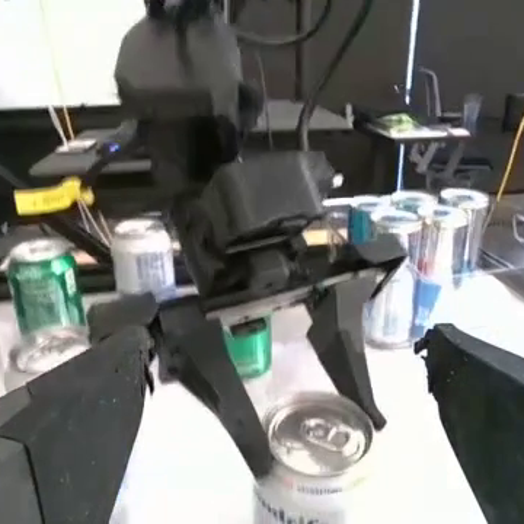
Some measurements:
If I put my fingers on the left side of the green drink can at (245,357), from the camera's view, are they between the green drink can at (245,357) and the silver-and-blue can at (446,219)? No.
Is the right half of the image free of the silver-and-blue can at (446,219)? No.
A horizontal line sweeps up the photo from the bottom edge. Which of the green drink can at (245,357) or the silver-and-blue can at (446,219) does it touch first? The green drink can.
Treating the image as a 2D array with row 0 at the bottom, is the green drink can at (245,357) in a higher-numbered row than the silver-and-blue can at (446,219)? No.
